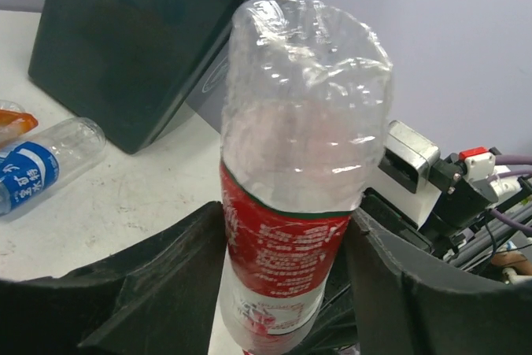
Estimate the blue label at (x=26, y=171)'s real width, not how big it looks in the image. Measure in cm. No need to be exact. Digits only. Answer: 6
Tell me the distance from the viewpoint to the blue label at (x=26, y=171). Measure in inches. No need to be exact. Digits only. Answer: 15
